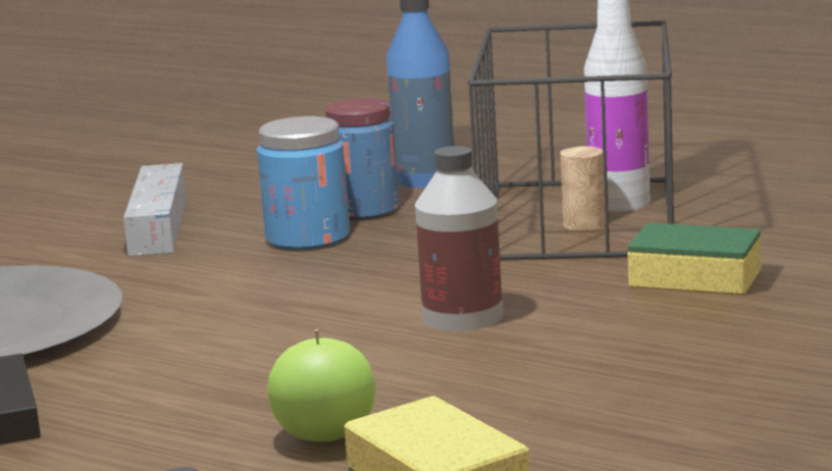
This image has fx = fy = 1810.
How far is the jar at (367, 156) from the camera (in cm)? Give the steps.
Real size ~ 12.1 cm
Edges: (354, 98), (381, 217)
Size in pixels = sqrt((381 - 354)**2 + (217 - 98)**2) = 122 px
Distance from the camera = focal length * real size / size in pixels = 1810 * 12.1 / 122 = 179.5 cm
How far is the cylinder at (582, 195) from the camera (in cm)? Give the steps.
Real size ~ 7.9 cm
Edges: (581, 146), (584, 230)
Size in pixels = sqrt((584 - 581)**2 + (230 - 146)**2) = 84 px
Distance from the camera = focal length * real size / size in pixels = 1810 * 7.9 / 84 = 170.2 cm
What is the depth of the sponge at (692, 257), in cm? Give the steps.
Real size ~ 11.3 cm
Edges: (628, 254), (760, 262)
Size in pixels = sqrt((760 - 628)**2 + (262 - 254)**2) = 132 px
Distance from the camera = focal length * real size / size in pixels = 1810 * 11.3 / 132 = 154.9 cm
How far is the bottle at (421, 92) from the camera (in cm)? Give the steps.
Real size ~ 6.4 cm
Edges: (388, 95), (450, 91)
Size in pixels = sqrt((450 - 388)**2 + (95 - 91)**2) = 62 px
Distance from the camera = focal length * real size / size in pixels = 1810 * 6.4 / 62 = 186.8 cm
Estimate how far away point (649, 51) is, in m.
2.461
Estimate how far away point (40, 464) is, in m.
1.281
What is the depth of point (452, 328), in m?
1.483
